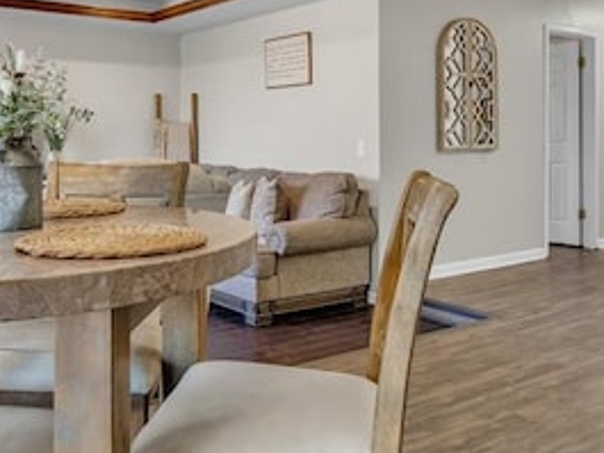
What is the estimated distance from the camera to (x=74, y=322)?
108cm

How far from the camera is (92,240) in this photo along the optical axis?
127 cm

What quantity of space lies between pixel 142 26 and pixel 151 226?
556cm

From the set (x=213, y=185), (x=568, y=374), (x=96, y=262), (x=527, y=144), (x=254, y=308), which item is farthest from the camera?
(x=527, y=144)

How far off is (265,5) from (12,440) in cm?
490

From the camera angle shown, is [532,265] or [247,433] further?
[532,265]

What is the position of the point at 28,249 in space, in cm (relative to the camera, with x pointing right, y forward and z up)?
(-49, 120, -4)

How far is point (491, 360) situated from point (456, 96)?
2542 millimetres

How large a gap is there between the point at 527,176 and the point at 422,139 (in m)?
1.36

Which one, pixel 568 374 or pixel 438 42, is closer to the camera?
pixel 568 374

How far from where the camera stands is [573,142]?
22.1 ft

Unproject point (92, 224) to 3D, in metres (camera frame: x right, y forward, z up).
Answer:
(-0.50, 1.61, 0.01)

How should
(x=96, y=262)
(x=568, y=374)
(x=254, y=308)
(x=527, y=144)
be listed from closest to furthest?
(x=96, y=262), (x=568, y=374), (x=254, y=308), (x=527, y=144)

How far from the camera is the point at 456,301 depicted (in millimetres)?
4693

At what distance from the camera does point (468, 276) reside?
216 inches

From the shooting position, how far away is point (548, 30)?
6096 mm

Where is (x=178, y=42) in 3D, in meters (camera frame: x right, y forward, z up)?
(-1.33, 7.05, 1.99)

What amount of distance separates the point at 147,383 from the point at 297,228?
2.67 meters

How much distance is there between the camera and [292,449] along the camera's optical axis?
1193 mm

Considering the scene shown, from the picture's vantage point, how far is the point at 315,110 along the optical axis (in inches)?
214

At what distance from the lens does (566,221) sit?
6866mm

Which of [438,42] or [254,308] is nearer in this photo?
[254,308]

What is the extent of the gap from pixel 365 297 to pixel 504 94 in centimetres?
225
